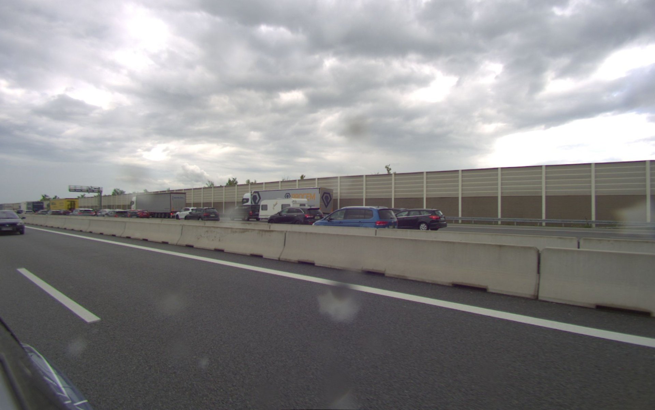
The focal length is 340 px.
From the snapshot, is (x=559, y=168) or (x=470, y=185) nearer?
(x=559, y=168)

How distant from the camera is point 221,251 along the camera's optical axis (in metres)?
11.1

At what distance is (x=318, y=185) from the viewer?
4973 cm

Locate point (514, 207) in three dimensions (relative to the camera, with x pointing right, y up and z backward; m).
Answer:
(20.21, -0.38, -35.82)

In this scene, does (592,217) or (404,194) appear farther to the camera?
(404,194)

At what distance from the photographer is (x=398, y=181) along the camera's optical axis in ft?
140

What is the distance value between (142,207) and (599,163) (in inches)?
2546

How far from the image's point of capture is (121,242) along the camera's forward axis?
1515 cm

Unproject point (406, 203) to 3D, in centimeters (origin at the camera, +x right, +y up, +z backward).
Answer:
(1038, 9, -4194)

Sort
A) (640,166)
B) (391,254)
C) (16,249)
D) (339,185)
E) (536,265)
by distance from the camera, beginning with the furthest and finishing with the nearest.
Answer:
1. (339,185)
2. (640,166)
3. (16,249)
4. (391,254)
5. (536,265)

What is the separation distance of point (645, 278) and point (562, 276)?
36.9 inches

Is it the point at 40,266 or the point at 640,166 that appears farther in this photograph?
the point at 640,166

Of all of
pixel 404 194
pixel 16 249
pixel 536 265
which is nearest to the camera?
pixel 536 265

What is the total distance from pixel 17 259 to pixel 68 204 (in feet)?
271

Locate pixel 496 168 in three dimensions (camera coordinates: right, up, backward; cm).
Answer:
(1884, 373, -3689)

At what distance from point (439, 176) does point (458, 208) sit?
4.25m

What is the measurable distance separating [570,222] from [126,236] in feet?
120

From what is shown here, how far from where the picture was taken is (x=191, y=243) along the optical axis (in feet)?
41.0

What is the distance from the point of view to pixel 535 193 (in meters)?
35.1

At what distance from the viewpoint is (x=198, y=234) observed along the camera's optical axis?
12.5 m

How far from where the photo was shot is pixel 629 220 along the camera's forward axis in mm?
30978

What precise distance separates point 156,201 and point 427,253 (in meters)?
58.0

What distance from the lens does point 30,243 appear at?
50.3ft
